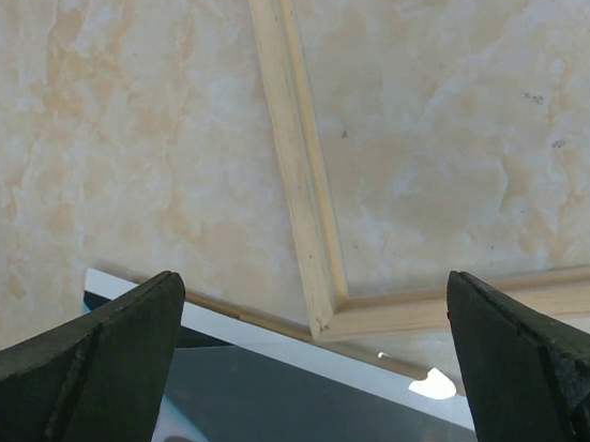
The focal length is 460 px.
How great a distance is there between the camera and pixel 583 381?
2.84 inches

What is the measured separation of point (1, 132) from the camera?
0.367 meters

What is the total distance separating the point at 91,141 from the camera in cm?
33.2

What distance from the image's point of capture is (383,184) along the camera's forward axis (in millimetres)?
253

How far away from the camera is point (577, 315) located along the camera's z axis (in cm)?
22.0

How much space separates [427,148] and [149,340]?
0.584ft

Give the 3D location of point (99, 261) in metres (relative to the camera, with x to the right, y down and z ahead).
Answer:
(-0.139, 0.029, 0.333)

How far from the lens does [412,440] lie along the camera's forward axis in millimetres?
253

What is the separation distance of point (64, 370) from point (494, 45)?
9.19 inches

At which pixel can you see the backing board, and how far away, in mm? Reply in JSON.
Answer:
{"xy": [323, 417], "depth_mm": 272}

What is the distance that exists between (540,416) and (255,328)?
0.696ft

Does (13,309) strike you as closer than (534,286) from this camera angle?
No

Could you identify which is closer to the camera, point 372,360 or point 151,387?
point 151,387

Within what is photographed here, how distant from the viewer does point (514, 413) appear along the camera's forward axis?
9.7 centimetres

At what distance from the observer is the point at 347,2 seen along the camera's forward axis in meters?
0.256

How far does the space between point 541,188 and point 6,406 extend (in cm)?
23.0

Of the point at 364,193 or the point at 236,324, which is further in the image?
the point at 236,324

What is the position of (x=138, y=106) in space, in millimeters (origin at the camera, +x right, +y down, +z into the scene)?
(-105, -77, 314)
